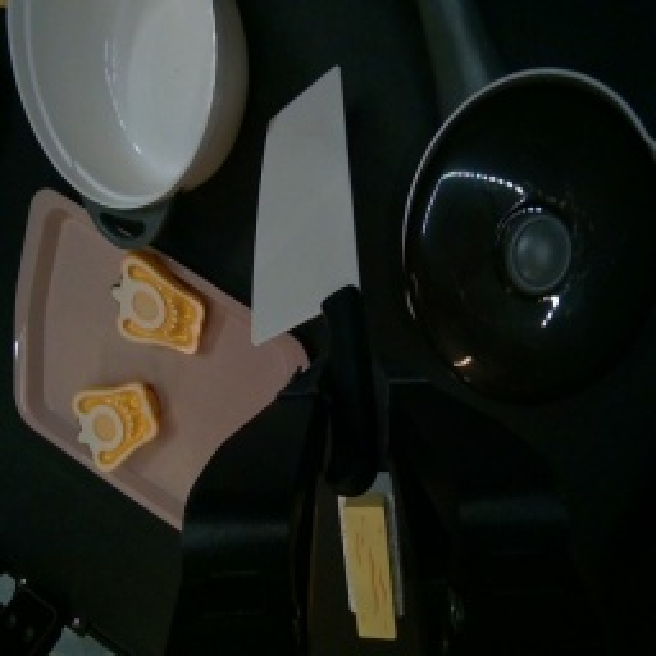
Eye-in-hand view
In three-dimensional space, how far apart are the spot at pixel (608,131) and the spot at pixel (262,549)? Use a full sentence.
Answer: From the spot at pixel (608,131) to the spot at pixel (262,549) it is 19.9 cm.
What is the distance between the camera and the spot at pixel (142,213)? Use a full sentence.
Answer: Along the camera's viewing axis, the spot at pixel (142,213) is 20.9 cm out.
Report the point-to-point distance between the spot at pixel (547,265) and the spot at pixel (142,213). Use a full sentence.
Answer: A string stretched from the spot at pixel (547,265) to the spot at pixel (142,213) would measure 20.6 cm.
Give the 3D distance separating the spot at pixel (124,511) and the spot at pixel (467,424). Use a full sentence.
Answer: Measured point to point, the spot at pixel (124,511) and the spot at pixel (467,424) are 29.7 cm apart.
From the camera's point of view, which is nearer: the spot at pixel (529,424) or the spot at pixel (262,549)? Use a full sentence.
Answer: Between the spot at pixel (529,424) and the spot at pixel (262,549), the one closer to the camera is the spot at pixel (262,549).
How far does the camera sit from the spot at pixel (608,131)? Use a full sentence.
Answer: The depth of the spot at pixel (608,131) is 17.9 cm.
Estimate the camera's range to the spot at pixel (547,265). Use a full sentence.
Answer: The camera sees the spot at pixel (547,265) at a depth of 19.6 cm.
